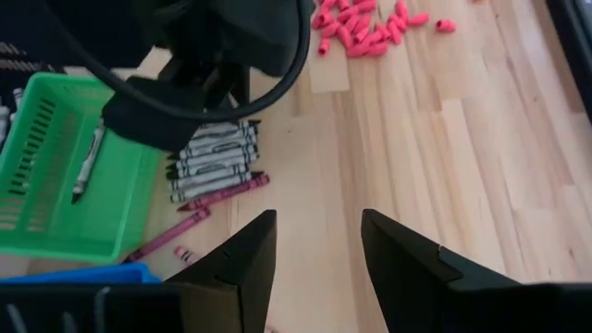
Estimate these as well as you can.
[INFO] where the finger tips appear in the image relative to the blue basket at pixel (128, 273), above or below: above
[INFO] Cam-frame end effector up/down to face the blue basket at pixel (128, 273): down
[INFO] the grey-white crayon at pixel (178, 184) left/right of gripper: left
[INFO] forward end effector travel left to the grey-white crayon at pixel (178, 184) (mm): 169
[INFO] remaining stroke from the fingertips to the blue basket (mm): 84
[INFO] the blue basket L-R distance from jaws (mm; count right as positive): -133
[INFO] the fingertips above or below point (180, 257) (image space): above
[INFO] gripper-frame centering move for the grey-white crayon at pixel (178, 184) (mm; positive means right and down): (-121, 60)
